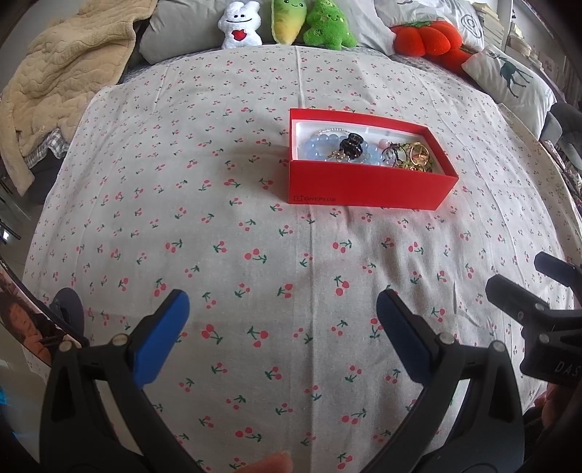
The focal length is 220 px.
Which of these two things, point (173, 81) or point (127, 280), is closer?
point (127, 280)

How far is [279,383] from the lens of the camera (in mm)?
132

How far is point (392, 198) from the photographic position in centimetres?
20.5

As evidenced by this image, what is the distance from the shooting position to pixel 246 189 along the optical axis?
0.731 ft

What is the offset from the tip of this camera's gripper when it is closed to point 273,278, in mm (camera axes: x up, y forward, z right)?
(-5, 49, -6)

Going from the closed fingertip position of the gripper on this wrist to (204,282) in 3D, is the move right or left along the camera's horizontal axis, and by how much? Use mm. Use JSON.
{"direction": "left", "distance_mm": 64}

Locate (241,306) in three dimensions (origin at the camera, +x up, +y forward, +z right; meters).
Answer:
(-0.061, 0.166, -0.031)

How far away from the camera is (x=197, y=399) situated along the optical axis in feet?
0.400

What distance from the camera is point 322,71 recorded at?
0.356 meters

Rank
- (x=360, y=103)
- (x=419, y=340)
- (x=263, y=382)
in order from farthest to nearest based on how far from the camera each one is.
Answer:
(x=360, y=103) → (x=263, y=382) → (x=419, y=340)

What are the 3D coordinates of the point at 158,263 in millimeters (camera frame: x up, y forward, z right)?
(-32, 184, -113)

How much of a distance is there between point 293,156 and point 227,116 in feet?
0.573

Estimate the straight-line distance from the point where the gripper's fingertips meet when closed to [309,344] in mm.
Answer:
57

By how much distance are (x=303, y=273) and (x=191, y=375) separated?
0.405 feet

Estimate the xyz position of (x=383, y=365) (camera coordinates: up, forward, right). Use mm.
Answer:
(-103, 132, 77)

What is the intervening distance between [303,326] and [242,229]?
0.326 feet

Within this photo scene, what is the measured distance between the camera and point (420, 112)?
0.330 meters

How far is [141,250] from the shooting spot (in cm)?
19.1

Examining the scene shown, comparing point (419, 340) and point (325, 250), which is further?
point (325, 250)

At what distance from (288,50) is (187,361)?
0.564 meters

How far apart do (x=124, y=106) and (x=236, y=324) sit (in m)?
0.530

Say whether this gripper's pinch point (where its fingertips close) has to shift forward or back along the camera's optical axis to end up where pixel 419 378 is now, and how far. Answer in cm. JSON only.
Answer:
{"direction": "back", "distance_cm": 7.4}

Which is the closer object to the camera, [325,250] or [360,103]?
[325,250]

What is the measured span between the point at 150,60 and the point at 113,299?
0.815m

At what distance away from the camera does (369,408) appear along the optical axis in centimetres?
11.5

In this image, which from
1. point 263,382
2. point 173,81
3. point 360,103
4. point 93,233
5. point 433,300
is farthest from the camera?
point 173,81

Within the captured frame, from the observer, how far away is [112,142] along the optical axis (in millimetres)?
311
